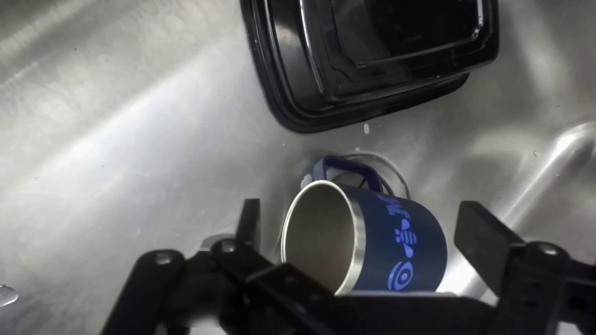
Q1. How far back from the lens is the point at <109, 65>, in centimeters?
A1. About 22.7 cm

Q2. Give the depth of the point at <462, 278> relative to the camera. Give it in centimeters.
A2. About 37.3 cm

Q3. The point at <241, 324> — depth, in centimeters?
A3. About 10.9 cm

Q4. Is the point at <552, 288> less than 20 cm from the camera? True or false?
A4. True

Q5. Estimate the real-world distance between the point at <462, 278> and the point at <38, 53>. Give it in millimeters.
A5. About 403 mm

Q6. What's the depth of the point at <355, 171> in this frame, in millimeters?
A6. About 309 mm

